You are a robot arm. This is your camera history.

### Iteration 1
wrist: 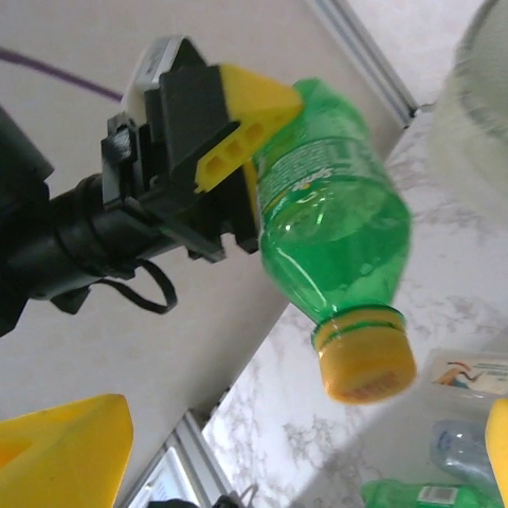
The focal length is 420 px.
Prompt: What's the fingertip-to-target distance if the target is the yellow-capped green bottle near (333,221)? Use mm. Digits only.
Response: 72


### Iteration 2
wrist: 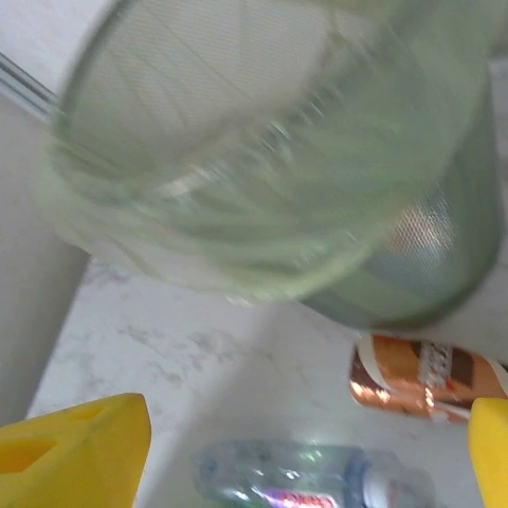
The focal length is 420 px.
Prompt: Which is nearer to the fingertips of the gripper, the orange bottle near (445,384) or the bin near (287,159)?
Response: bin


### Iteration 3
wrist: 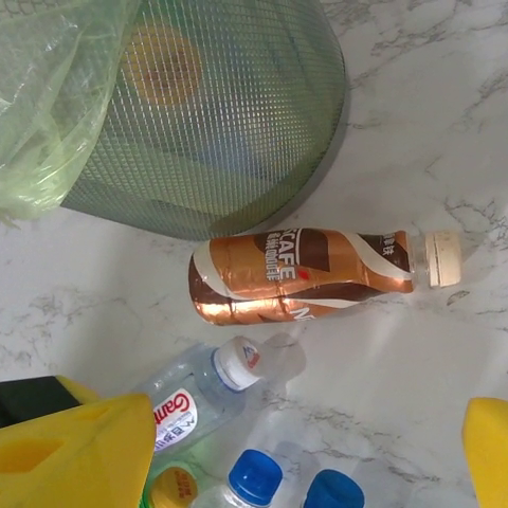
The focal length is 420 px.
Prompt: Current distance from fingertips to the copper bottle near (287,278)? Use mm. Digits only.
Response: 151

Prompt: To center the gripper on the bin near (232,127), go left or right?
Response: left


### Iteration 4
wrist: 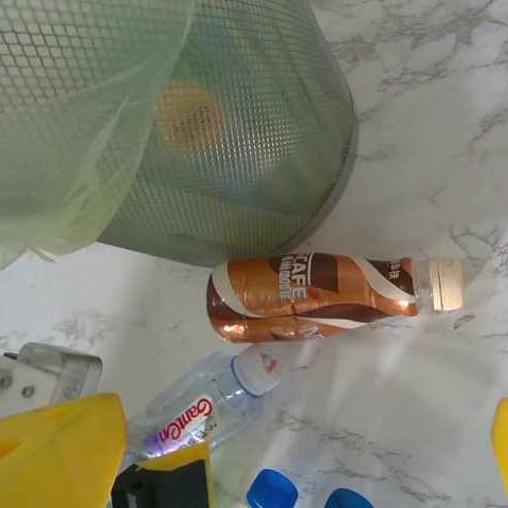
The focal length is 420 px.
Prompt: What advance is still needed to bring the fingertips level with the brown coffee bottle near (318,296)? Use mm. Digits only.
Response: 152


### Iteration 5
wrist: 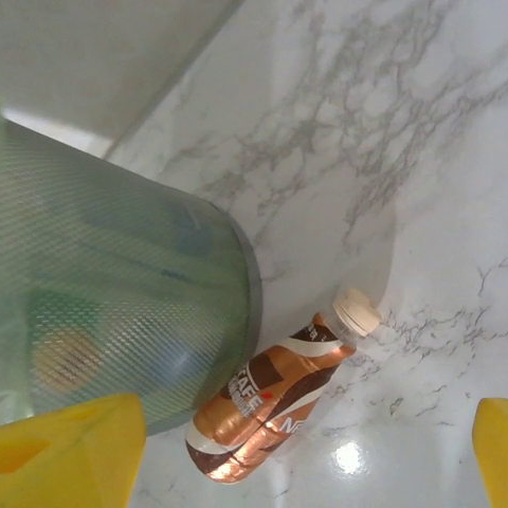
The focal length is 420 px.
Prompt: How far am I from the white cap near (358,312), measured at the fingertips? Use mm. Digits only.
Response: 182


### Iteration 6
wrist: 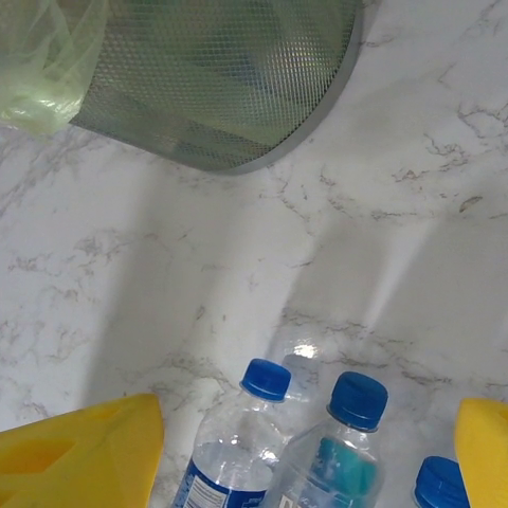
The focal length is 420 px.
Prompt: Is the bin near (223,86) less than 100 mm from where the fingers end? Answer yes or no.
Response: no

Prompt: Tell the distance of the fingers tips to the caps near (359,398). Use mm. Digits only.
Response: 144

